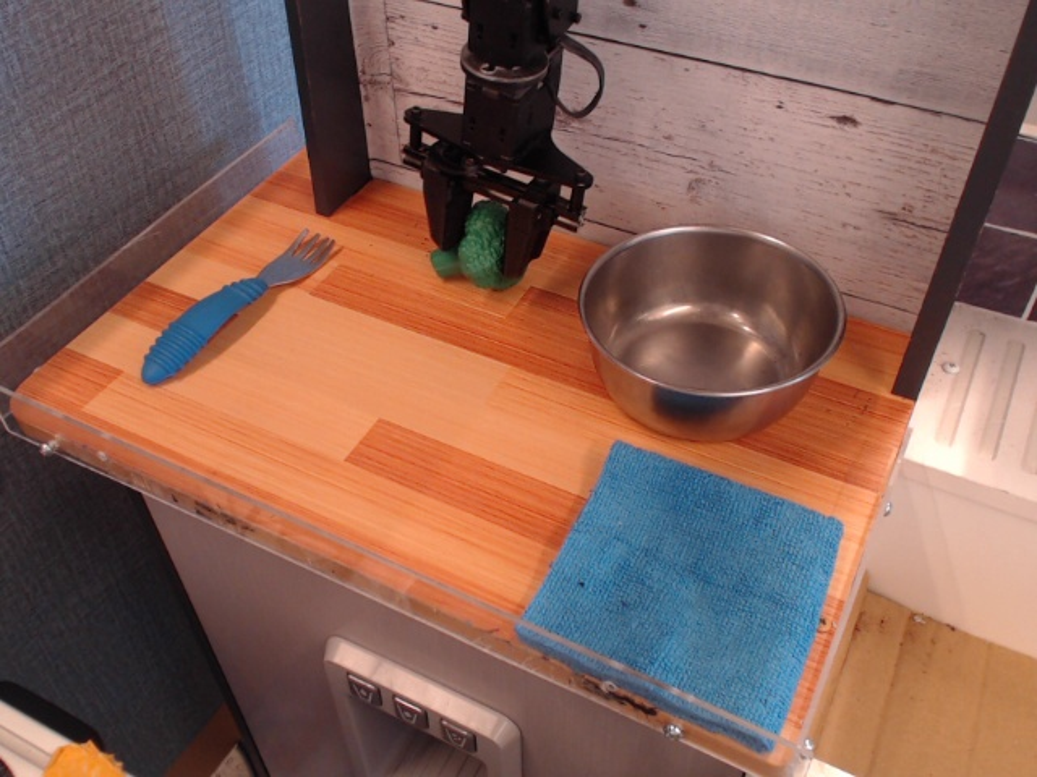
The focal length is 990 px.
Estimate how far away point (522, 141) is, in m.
0.468
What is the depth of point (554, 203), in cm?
48.1
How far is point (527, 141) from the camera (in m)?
0.473
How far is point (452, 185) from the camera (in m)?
0.502
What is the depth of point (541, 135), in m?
0.487
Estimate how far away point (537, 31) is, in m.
0.429
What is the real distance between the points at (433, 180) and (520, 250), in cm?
5.6
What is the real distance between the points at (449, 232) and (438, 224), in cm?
1.3
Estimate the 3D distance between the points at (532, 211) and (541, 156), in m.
0.028
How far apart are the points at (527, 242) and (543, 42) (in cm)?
9.7
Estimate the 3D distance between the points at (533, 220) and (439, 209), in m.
0.056
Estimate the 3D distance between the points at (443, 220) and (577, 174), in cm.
8.1
